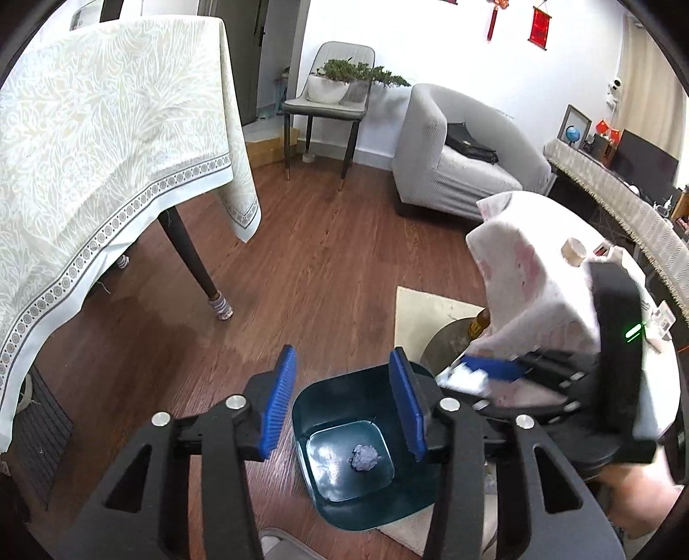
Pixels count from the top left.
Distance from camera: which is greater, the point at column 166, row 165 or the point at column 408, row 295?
point at column 408, row 295
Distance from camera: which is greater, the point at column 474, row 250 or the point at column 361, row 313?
point at column 361, row 313
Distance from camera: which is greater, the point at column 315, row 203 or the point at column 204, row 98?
point at column 315, row 203
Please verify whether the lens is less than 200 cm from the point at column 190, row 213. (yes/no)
yes
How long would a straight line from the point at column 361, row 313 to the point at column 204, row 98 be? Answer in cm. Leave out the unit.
68.4
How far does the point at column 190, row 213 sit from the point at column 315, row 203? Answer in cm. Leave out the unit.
59.0
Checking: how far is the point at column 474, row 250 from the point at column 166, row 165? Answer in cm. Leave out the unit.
43.5
